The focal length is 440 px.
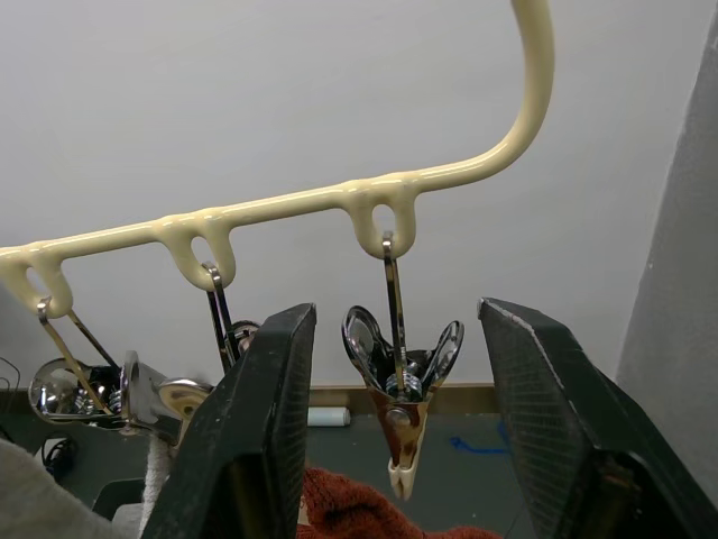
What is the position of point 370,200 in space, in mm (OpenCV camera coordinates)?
(3, -19, 129)

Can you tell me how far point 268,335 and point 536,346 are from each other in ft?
0.157

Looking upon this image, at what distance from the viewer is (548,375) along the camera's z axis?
0.071m

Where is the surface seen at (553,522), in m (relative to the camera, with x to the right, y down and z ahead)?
(0.030, 0.040, 0.068)

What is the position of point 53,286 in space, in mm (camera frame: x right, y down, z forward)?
(-108, 8, 153)

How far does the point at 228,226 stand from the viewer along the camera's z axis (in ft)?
0.415

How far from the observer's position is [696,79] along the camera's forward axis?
26.24 inches

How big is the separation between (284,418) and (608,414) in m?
0.048

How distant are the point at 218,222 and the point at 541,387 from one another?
90mm

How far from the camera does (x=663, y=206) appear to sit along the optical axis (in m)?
0.762

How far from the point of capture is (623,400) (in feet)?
0.214

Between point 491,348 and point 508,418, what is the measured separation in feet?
0.056

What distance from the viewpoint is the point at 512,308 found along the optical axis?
94 mm

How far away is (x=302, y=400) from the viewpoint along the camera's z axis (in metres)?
0.081

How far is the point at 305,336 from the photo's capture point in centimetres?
9.0

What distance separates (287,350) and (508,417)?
4.7 centimetres

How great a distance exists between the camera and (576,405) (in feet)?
0.210
